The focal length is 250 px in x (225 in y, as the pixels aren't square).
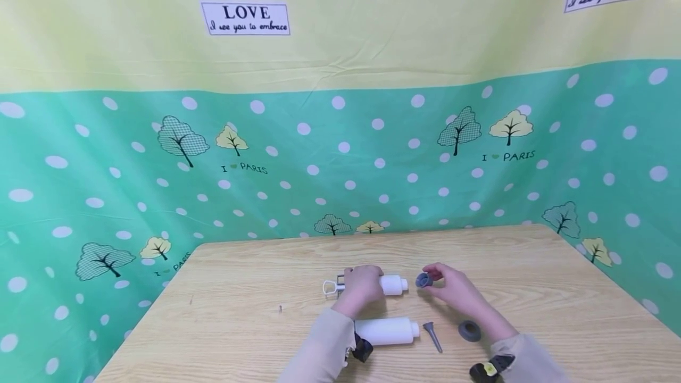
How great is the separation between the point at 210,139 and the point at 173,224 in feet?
0.977

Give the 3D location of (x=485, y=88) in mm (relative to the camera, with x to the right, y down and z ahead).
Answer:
(287, -231, 502)

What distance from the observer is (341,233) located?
71.5 cm

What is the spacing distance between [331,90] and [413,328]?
1.657 ft

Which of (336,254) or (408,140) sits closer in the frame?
(408,140)

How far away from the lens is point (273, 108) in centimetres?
48.0

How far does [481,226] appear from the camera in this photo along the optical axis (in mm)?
702

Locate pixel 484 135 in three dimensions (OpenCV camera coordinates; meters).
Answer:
(0.320, -0.143, 0.565)

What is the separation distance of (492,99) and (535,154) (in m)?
0.179

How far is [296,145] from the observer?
52.1 centimetres

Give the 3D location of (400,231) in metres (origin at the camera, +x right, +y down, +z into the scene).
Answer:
(0.159, 0.126, 0.703)

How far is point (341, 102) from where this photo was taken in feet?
1.627

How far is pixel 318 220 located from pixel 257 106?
34.6 cm

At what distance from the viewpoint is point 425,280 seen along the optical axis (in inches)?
19.66

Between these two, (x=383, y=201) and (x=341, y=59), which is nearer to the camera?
(x=341, y=59)

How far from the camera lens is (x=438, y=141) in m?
0.552

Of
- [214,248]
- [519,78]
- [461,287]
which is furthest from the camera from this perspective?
[214,248]

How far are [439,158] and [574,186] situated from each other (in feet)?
1.082

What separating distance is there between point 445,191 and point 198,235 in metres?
0.701

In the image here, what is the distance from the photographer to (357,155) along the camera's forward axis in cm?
55.5

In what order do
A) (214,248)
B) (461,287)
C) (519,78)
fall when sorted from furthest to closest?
(214,248), (519,78), (461,287)

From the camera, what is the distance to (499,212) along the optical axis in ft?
2.186

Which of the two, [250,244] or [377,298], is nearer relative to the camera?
[377,298]
